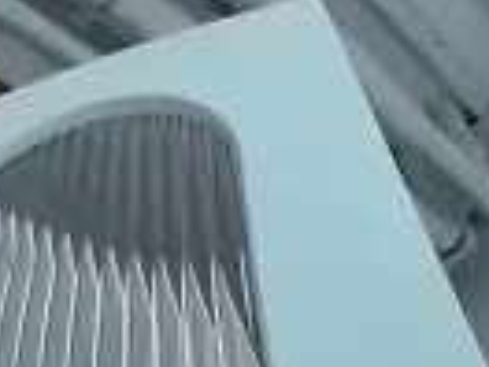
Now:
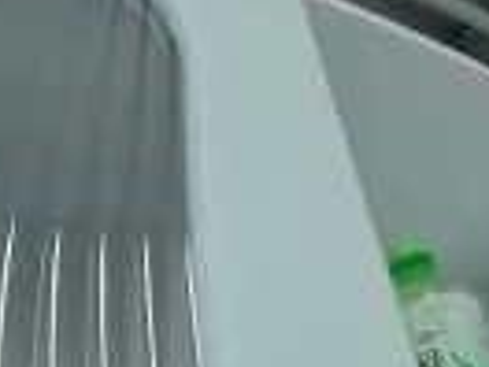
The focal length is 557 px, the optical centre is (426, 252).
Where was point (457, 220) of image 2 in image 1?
out of view
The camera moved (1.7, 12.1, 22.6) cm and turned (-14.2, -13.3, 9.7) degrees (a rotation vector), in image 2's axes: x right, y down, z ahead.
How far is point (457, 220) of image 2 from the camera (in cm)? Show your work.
Same point in image 1: out of view, so can't triangulate
Depth by eye ≈ 53.3 cm
